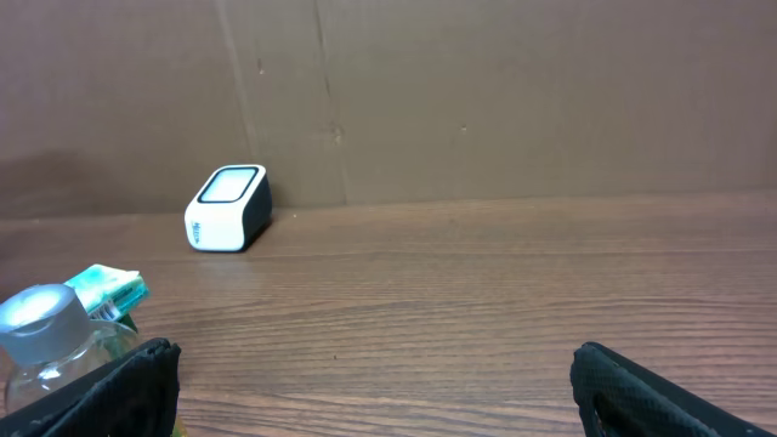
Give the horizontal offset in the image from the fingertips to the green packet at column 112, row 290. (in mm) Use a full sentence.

The side-to-side move that centers the gripper on the green packet at column 112, row 290 is 198 mm to the left.

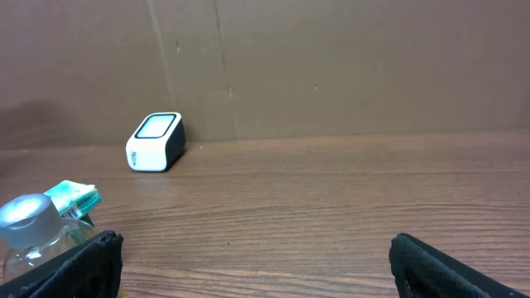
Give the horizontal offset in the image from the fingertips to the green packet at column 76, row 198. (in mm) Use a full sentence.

The side-to-side move that centers the gripper on the green packet at column 76, row 198 is 198 mm to the left.

